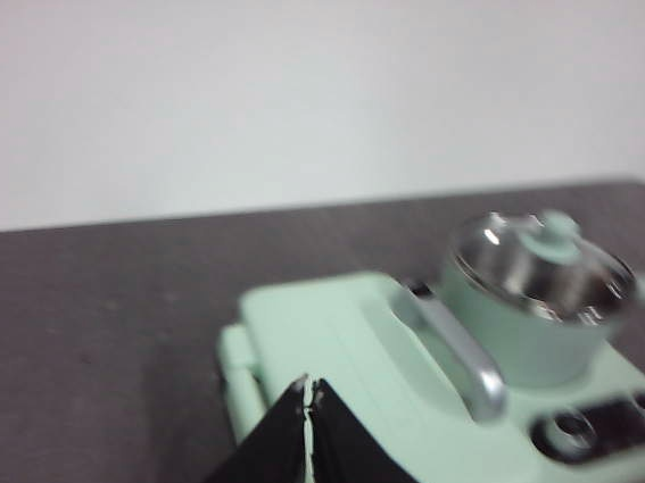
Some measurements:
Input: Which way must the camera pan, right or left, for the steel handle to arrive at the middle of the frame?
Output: right
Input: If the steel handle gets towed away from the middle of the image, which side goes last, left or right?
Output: left
